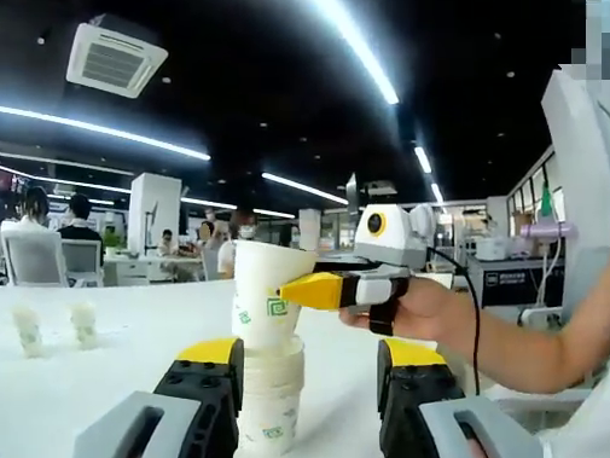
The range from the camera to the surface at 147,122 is 3.19 m.
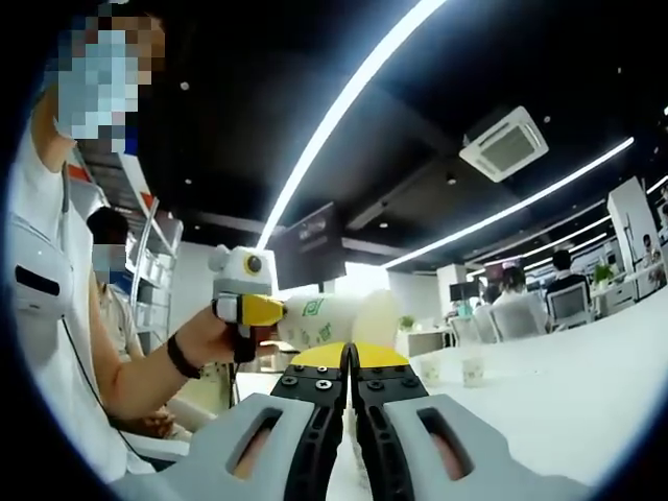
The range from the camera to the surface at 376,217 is 4.47 m.
